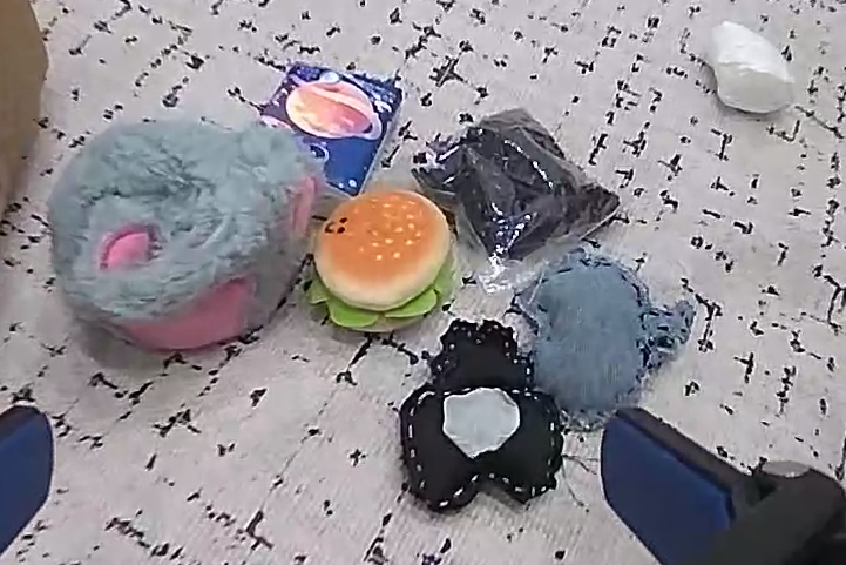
**Which side of the denim-blue soft toy at (602, 333) is the fluffy blue plush toy at (177, 221) on, left or right?**
Left.

**If I'm looking into the lens and want the denim-blue soft toy at (602, 333) moved next to the fluffy blue plush toy at (177, 221), do I move it to my left or right?**
Right.

